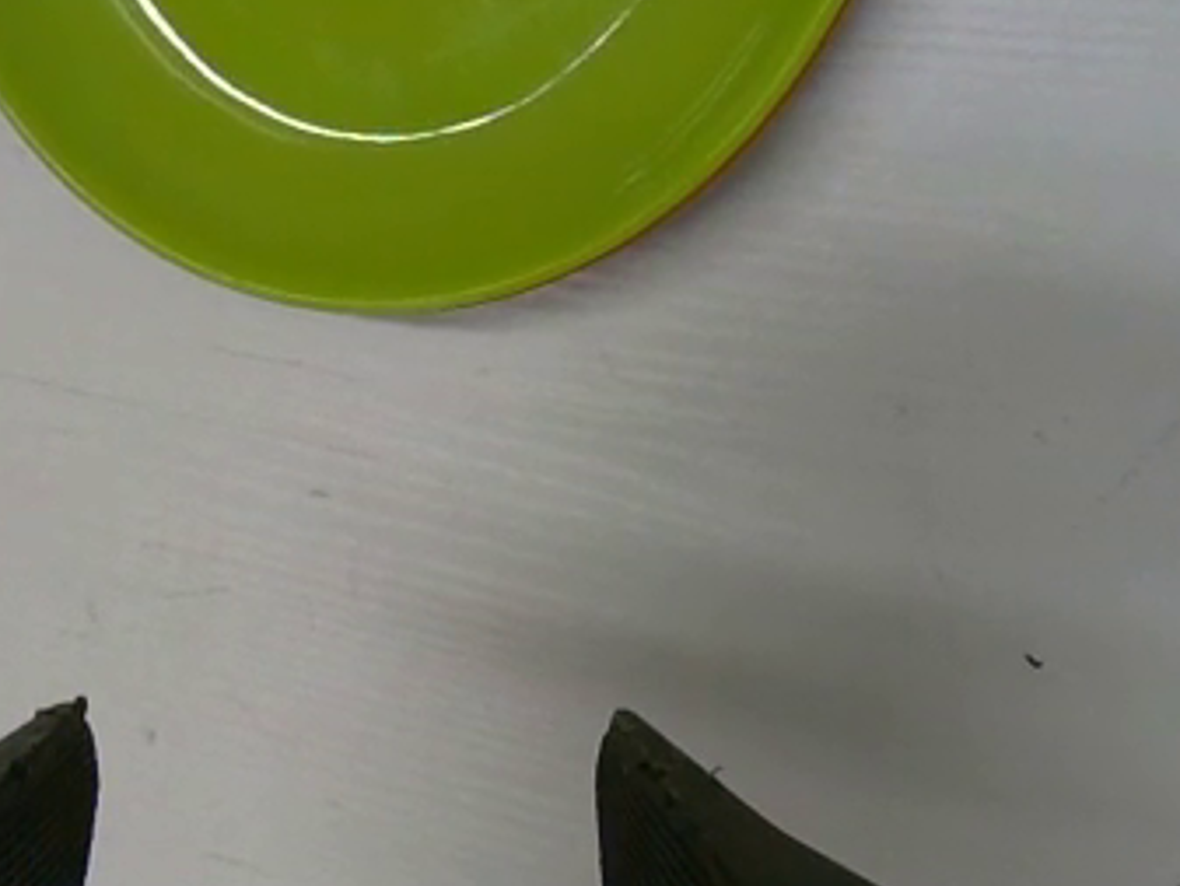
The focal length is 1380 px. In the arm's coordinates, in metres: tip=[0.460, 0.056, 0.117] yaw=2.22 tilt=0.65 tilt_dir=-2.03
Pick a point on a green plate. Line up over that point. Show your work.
Green plate: at (379, 15)
Spot straight below the gripper: (553, 514)
Error right in the picture ≈ -0.030 m
Error up in the picture ≈ 0.082 m
Picture right, in the arm's axes = (cos(yaw), sin(yaw)) = (cos(2.22), sin(2.22)) = (-0.605, 0.797)
Picture up, in the arm's axes = (-sin(yaw), cos(yaw)) = (-0.797, -0.605)
Move = error right × picture right + error up × picture up = -0.030 × (-0.605, 0.797) + 0.082 × (-0.797, -0.605) = (-0.047, -0.074) m
Goal = tip + move = (0.460, 0.056) + (-0.047, -0.074) = (0.413, -0.018) m
Length of the move = √((-0.047)² + (-0.074)²) = 0.088 m
Lined up before moving (within 0.02 m)? 0.088 ≥ 0.02, so no
